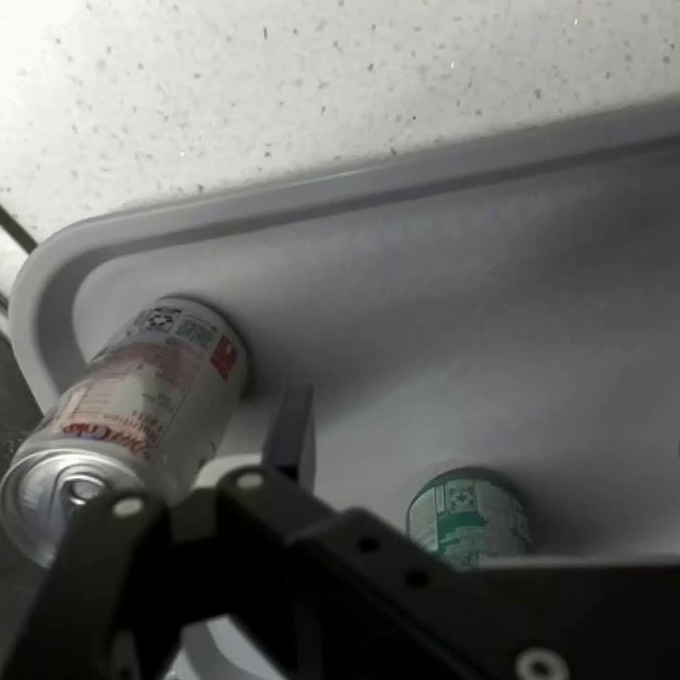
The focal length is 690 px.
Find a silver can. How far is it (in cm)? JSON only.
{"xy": [138, 397], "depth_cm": 22.2}
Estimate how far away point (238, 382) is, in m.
0.281
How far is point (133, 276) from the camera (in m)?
0.288
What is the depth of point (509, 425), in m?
0.313
